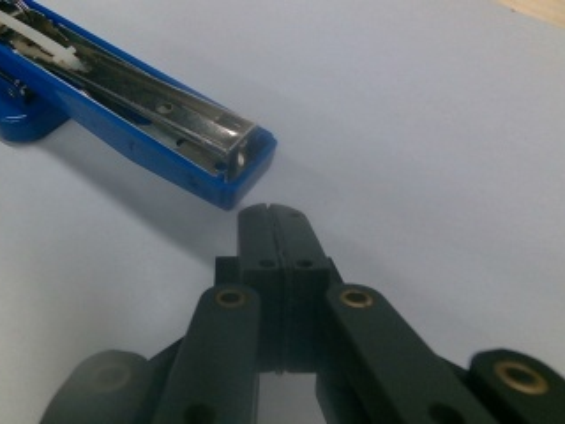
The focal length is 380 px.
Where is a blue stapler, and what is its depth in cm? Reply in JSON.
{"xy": [18, 68], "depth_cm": 12.3}
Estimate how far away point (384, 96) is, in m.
0.176
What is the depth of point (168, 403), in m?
0.047
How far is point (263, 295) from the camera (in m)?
0.076
